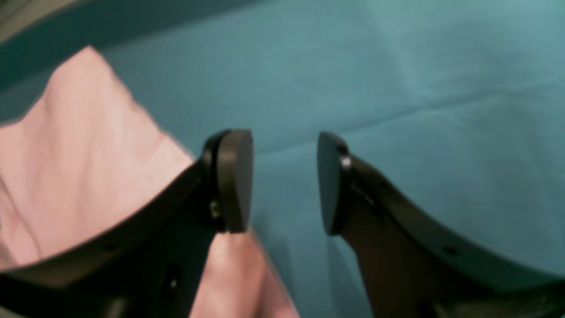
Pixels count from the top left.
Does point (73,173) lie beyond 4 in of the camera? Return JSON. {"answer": true}
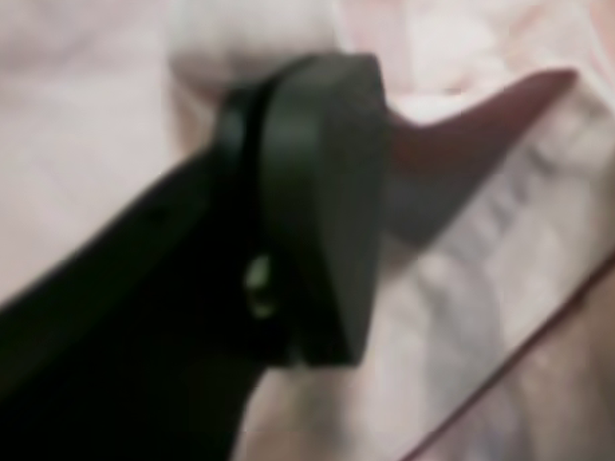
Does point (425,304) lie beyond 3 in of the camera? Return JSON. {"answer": true}
